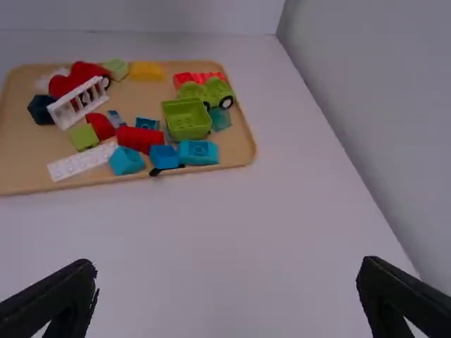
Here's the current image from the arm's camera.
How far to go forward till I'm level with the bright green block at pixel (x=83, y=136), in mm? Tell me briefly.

Roughly 302 mm ahead of the tips.

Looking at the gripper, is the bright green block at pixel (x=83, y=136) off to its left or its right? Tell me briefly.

left

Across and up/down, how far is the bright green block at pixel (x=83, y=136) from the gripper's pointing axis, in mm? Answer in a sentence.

Go 205 mm to the left and 53 mm down.

